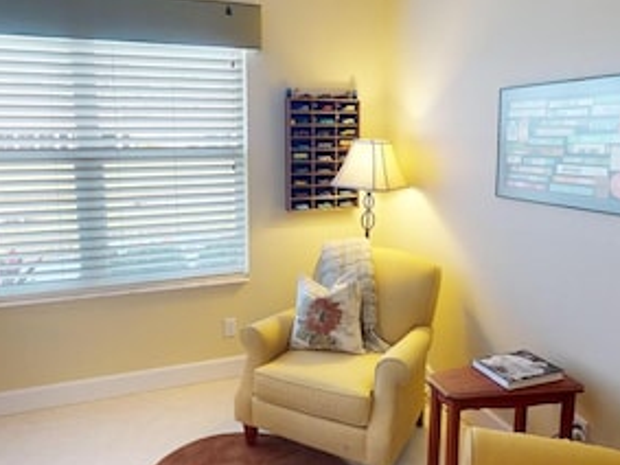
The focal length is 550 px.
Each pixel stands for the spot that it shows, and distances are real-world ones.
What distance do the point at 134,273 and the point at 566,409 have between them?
2109mm

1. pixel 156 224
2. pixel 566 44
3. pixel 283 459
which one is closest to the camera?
pixel 566 44

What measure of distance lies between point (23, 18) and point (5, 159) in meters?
0.65

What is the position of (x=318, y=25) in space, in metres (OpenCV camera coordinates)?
(0.05, -1.16, 2.98)

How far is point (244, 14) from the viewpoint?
109 inches

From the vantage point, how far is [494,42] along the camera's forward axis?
2337mm

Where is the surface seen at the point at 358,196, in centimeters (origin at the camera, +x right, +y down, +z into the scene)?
(28, -22, 322)

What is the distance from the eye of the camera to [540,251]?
2185 millimetres

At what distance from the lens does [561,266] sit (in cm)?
209

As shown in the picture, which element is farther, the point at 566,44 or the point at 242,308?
the point at 242,308

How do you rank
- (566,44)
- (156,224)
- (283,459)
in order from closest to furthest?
(566,44) < (283,459) < (156,224)

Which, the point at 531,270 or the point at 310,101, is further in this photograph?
the point at 310,101

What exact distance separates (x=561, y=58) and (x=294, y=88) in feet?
4.69

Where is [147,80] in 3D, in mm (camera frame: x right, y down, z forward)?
(-828, -783, 2734)

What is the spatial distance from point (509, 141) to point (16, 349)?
252 centimetres

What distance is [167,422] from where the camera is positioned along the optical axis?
2.70m

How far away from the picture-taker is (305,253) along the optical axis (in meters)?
3.20

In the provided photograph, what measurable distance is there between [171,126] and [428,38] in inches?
55.6

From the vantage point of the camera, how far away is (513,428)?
2.23 meters

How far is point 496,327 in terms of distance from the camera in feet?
8.09

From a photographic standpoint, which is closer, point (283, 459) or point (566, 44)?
point (566, 44)

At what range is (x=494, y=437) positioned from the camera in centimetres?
150

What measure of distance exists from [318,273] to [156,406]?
108cm
